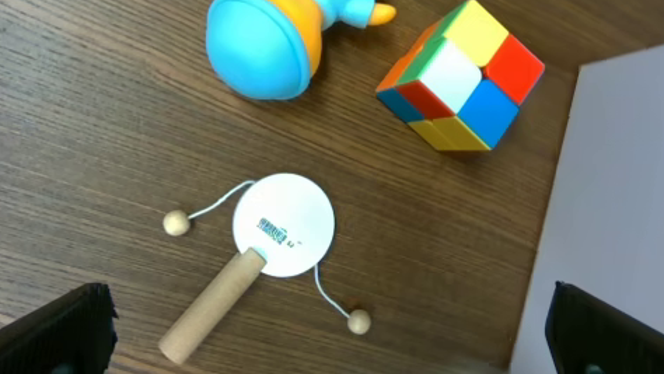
Operator: how far is the colour cube off the gripper line vertically in the hand cam
Answer in millimetres.
Robot: up by 10
Operator: Must the jaws be moved left so they line up with the white disc rattle?
Robot: yep
Operator: Does the end effector have to travel left to line up with the colour cube?
Robot: nope
